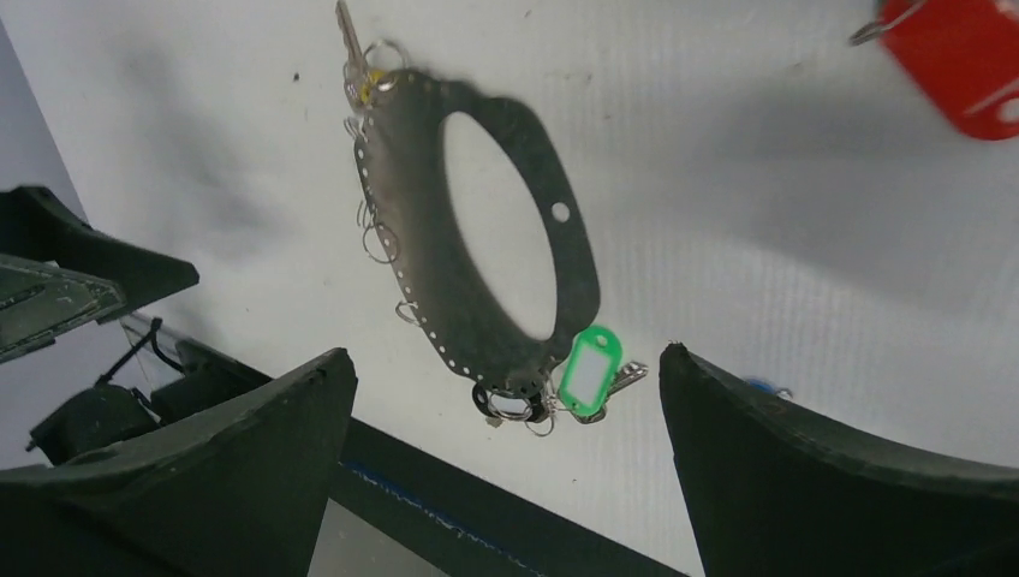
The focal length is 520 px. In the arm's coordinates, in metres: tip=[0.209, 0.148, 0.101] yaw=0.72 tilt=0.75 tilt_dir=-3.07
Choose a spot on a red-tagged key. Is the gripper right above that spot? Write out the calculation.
Red-tagged key: pixel (949, 39)
Where the gripper would land: (630, 263)
Error right in the image ≈ 0.078 m
Error up in the image ≈ 0.082 m
Image right, in the arm's axes = (cos(yaw), sin(yaw)) = (cos(0.72), sin(0.72)) = (0.752, 0.659)
Image up, in the arm's axes = (-sin(yaw), cos(yaw)) = (-0.659, 0.752)
Move = error right × image right + error up × image up = 0.078 × (0.752, 0.659) + 0.082 × (-0.659, 0.752) = (0.005, 0.113) m
Target = tip + move = (0.209, 0.148) + (0.005, 0.113) = (0.214, 0.261) m
Distance to move = √(0.005² + 0.113²) = 0.113 m
Lined up (within 0.02 m)? 0.113 ≥ 0.02, so no
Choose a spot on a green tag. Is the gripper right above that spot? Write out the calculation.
Green tag: pixel (596, 355)
Where the gripper would land: (630, 263)
Error right in the image ≈ -0.012 m
Error up in the image ≈ -0.049 m
Image right, in the arm's axes = (cos(yaw), sin(yaw)) = (cos(0.72), sin(0.72)) = (0.752, 0.659)
Image up, in the arm's axes = (-sin(yaw), cos(yaw)) = (-0.659, 0.752)
Move = error right × image right + error up × image up = -0.012 × (0.752, 0.659) + (-0.049) × (-0.659, 0.752) = (0.023, -0.045) m
Target = tip + move = (0.209, 0.148) + (0.023, -0.045) = (0.232, 0.103) m
Distance to move = √(0.023² + (-0.045)²) = 0.051 m
Lined up (within 0.02 m)? 0.051 ≥ 0.02, so no
